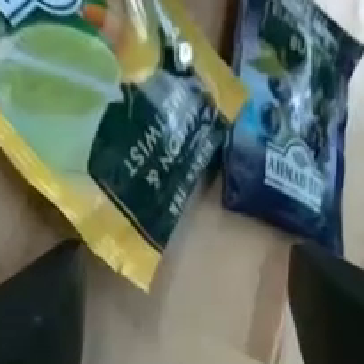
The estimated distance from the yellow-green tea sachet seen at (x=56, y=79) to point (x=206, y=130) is 4cm.
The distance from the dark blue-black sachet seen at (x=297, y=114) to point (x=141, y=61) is 6cm.
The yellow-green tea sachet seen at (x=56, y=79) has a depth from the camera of 10cm.
